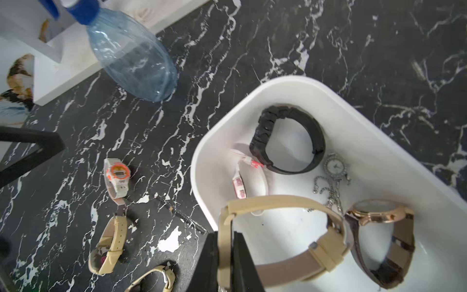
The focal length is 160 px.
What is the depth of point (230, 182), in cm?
22.4
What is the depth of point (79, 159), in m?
0.31
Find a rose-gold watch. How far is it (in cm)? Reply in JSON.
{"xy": [377, 211], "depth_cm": 15.8}
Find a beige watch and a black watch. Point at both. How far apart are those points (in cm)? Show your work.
Beige watch: pixel (101, 263), depth ≈ 22.2 cm
Black watch: pixel (274, 113), depth ≈ 18.9 cm
Offset across the image ≈ 29.2 cm
Depth offset = 22.2 - 18.9 = 3.3 cm
Straight-line distance = sqrt(offset across the image^2 + depth offset^2) = sqrt(29.2^2 + 3.3^2) = 29.4 cm
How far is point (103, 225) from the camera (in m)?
0.26
